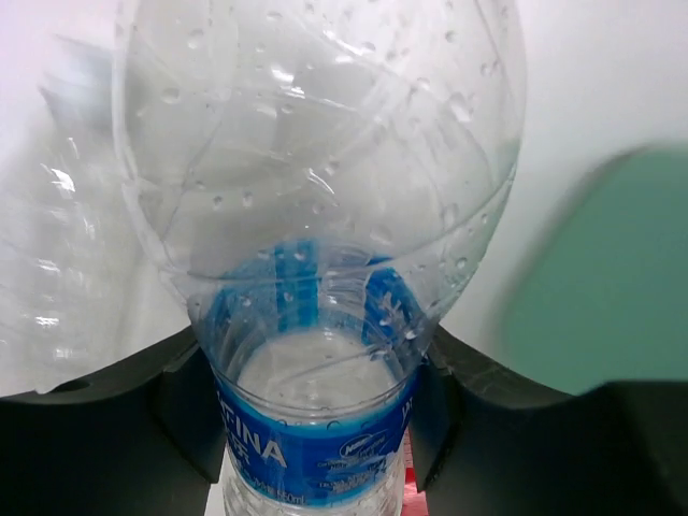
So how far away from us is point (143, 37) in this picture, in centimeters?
20.5 cm
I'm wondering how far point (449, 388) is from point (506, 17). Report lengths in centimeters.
20.9 cm
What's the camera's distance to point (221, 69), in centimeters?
21.3 cm
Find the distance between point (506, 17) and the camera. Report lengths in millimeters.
212 mm
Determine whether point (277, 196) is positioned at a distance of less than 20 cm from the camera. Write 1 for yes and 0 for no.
0
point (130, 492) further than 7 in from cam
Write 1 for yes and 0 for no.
0
